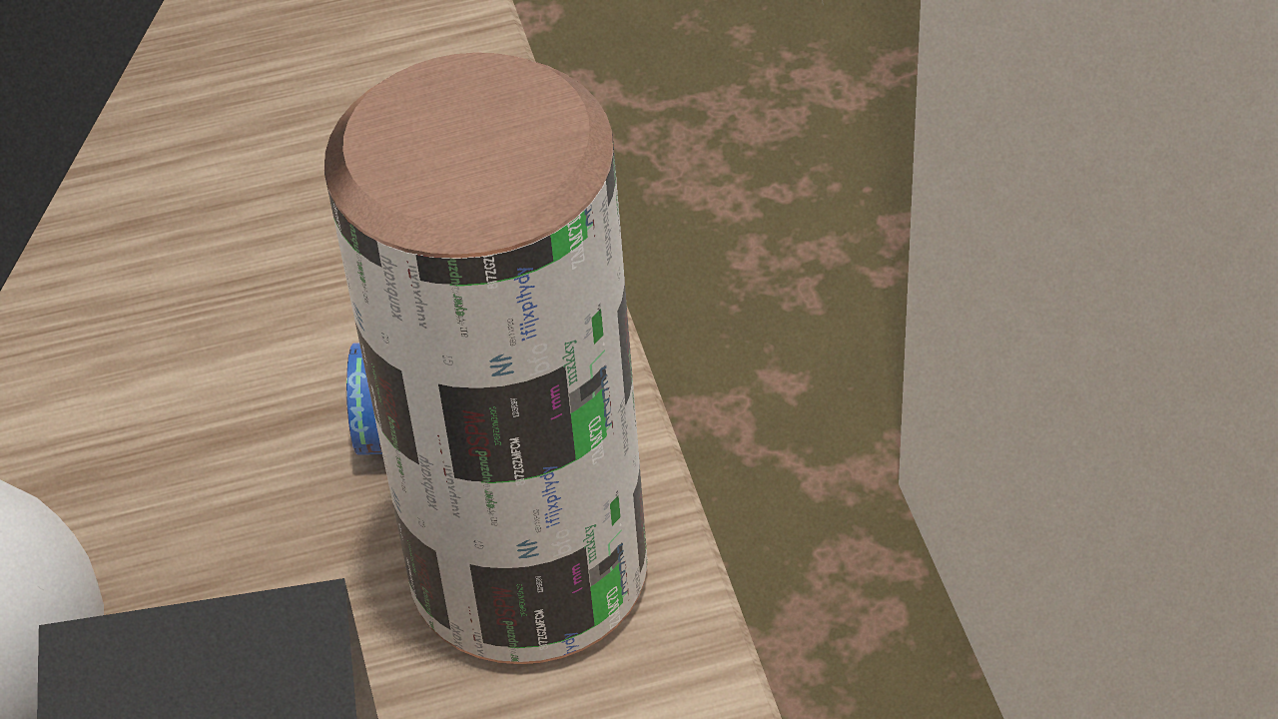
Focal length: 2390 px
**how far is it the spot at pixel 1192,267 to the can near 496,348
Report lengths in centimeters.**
64.3 cm

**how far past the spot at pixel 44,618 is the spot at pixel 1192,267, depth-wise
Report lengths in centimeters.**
55.2 cm

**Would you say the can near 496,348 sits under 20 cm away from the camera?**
No

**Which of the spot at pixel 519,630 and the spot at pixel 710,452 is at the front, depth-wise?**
The spot at pixel 519,630

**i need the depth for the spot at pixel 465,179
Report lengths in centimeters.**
42.7 cm

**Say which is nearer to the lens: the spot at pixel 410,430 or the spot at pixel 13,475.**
The spot at pixel 410,430

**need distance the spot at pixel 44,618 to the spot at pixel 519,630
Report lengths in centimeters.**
9.8 cm

